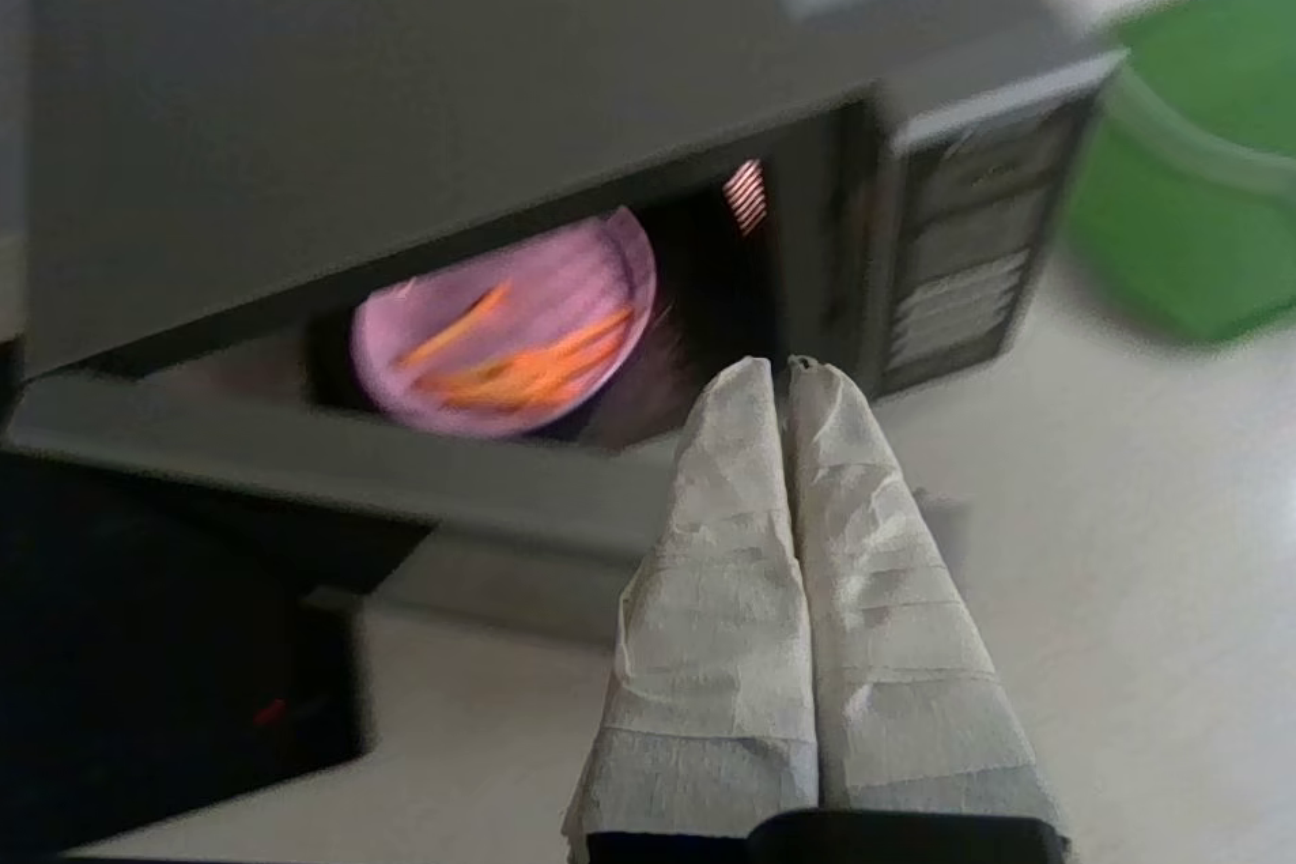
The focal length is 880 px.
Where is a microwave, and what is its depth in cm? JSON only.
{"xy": [745, 132], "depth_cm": 34.8}
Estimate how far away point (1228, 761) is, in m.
0.498
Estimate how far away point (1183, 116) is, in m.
0.665
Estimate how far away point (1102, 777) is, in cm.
50.6
